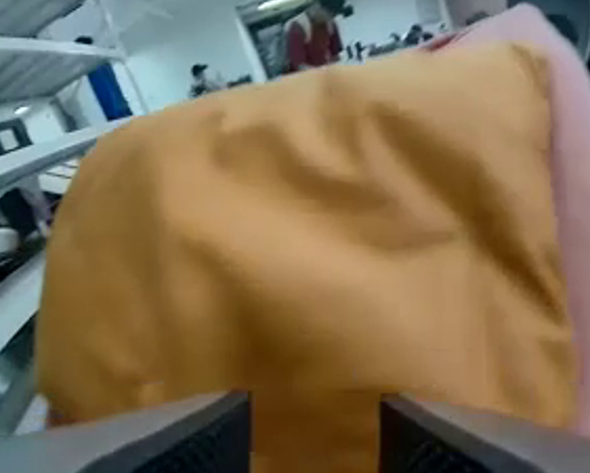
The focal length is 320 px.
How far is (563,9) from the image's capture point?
700 millimetres

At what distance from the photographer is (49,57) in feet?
3.597

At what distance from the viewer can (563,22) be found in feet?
2.368

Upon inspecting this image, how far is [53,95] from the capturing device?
5.621 feet

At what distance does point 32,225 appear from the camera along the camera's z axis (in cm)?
147.2

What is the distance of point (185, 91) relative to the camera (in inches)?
195.80

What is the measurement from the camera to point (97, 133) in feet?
4.112

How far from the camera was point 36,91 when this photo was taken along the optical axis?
144.4 centimetres
